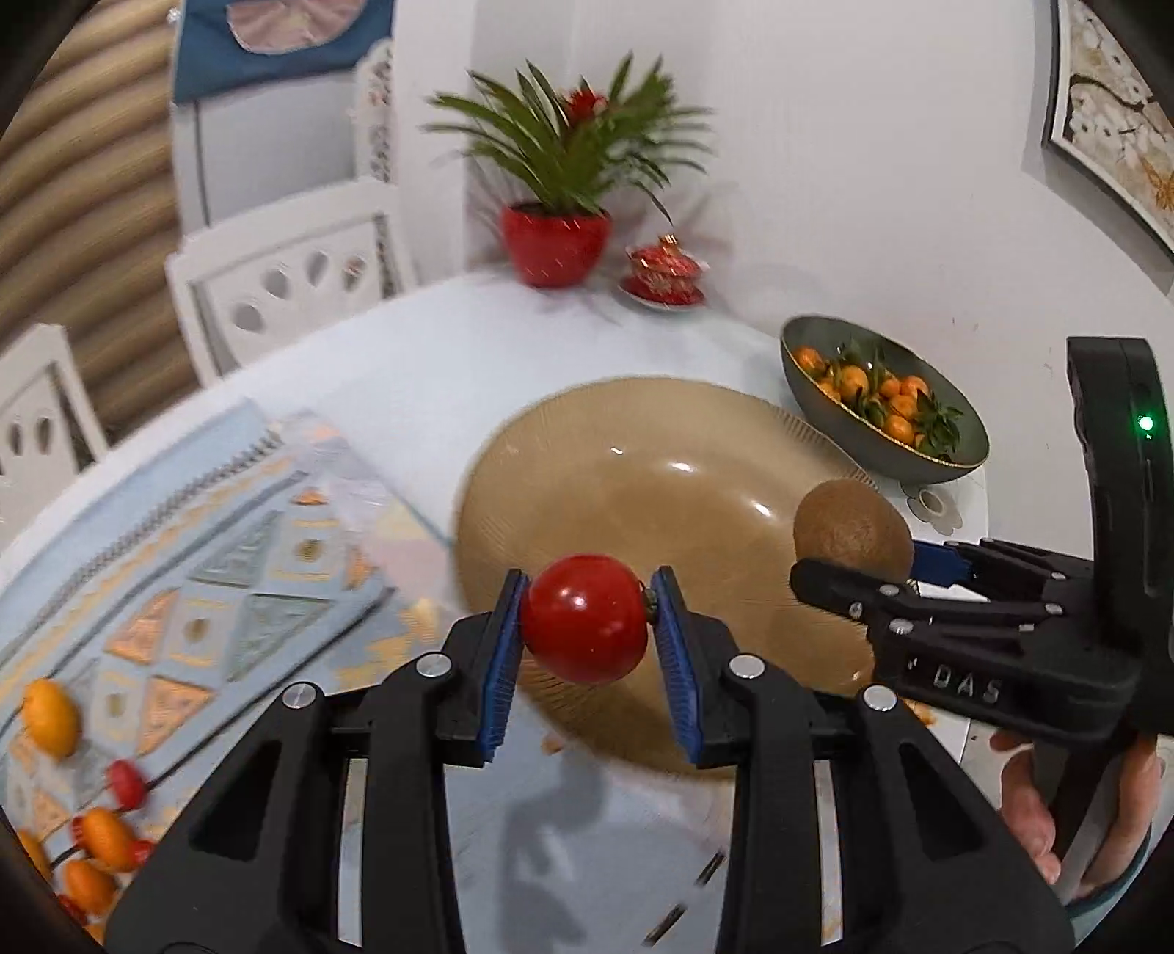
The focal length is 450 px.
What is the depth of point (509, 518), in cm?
25.9
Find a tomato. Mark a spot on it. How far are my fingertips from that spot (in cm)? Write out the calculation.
Where the fingertips would meet: at (586, 588), depth ≈ 13.1 cm
Tomato: at (585, 618), depth ≈ 10.2 cm
Ahead = object depth − fingertip depth = 10.2 − 13.1 = -2.9 cm
Right of the fingertips ≈ 0.0 cm
Down from the fingertips ≈ 0.0 cm
Distance = √(ahead² + right² + down²) = √((-2.9)² + 0.0² + 0.0²) = 2.9 cm
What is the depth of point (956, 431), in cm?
36.6
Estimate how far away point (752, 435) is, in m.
0.327
